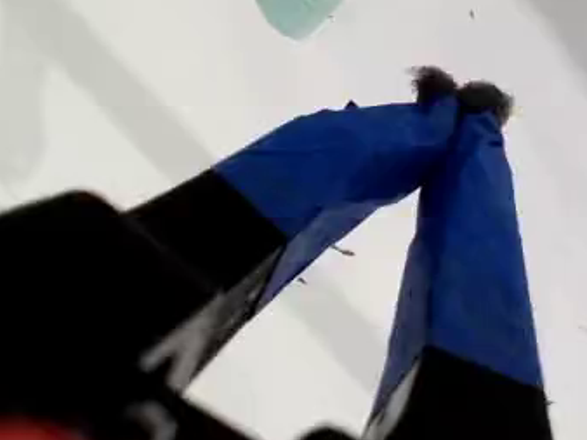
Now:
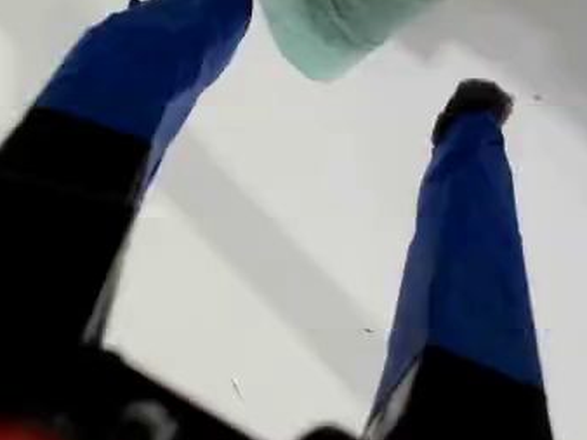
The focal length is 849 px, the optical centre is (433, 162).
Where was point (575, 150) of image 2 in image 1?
[367, 31]
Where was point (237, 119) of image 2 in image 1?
[160, 31]
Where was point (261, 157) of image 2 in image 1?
[176, 59]
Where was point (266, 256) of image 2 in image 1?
[180, 139]
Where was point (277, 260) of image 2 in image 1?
[188, 141]
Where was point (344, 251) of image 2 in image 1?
[233, 126]
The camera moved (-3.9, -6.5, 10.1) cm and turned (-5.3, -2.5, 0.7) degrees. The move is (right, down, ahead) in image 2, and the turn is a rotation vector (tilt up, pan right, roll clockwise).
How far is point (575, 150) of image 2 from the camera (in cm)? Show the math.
Match in image 1: (367, 31)
Lens distortion: small
Without the rotation = (367, 31) rotated by (5.3, 2.5, -0.7) degrees = (401, -50)
Parallax in y = -50 - 150 = -200 px
Pixels from centre = -50 - 162 = -212 px
Depth = (focal length × move down - pixels from centre × move ahead) / parallax = (849 × (-6.5) - (-212) × 10.1) / (-200) = (-5518.5 - (-2141.2)) / (-200) = -3377.3 / (-200) = 16.9 cm
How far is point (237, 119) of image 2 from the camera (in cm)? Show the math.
Match in image 1: (160, 31)
Lens distortion: small
Without the rotation = (160, 31) rotated by (5.3, 2.5, -0.7) degrees = (194, -45)
Parallax in y = -45 - 119 = -164 px
Pixels from centre = -45 - 162 = -207 px
Depth = (focal length × move down - pixels from centre × move ahead) / parallax = (849 × (-6.5) - (-207) × 10.1) / (-164) = (-5518.5 - (-2090.7)) / (-164) = -3427.8 / (-164) = 20.9 cm
